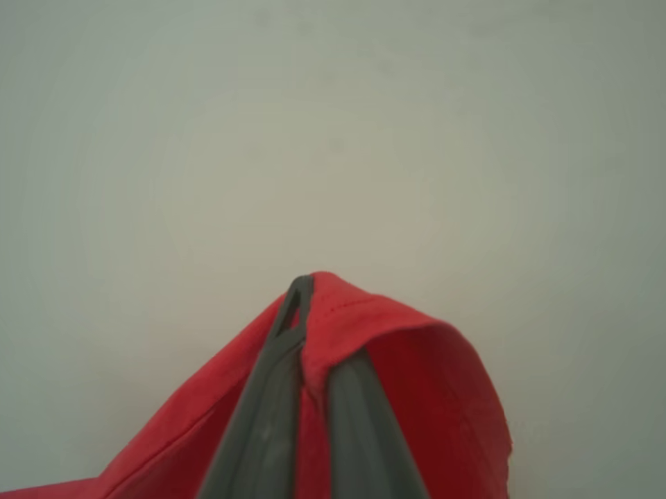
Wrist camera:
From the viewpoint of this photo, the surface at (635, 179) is 285 millimeters away.
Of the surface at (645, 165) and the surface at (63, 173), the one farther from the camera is the surface at (63, 173).
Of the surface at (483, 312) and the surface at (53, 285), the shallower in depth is the surface at (483, 312).
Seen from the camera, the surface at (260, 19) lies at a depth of 320 millimeters.
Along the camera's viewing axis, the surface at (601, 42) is 269 millimeters out.
